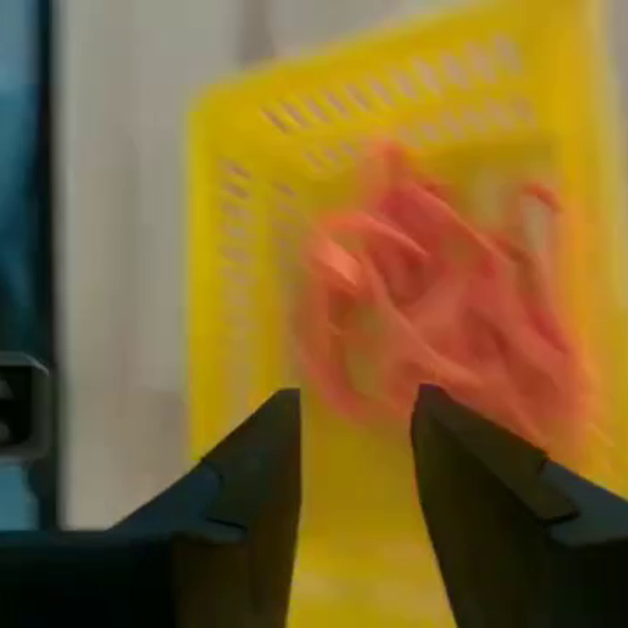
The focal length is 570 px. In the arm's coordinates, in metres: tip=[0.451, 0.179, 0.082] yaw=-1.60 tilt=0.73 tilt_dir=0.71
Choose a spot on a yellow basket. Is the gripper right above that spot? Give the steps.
Yellow basket: pixel (477, 84)
Going straight down, the gripper lands at: (480, 409)
Gap right in the picture: about 0.013 m
Gap up in the picture: about 0.088 m
Picture right, in the arm's axes = (cos(yaw), sin(yaw)) = (cos(-1.60), sin(-1.60)) = (-0.029, -1.000)
Picture up, in the arm's axes = (-sin(yaw), cos(yaw)) = (1.000, -0.029)
Move = gap right * picture right + gap up * picture up = 0.013 * (-0.029, -1.000) + 0.088 * (1.000, -0.029) = (0.088, -0.016) m
Target = tip + move = (0.451, 0.179) + (0.088, -0.016) = (0.539, 0.163) m
Length of the move = sqrt(0.088^2 + (-0.016)^2) = 0.089 m
Lined up (within 0.02 m)? 0.089 >= 0.02, so no
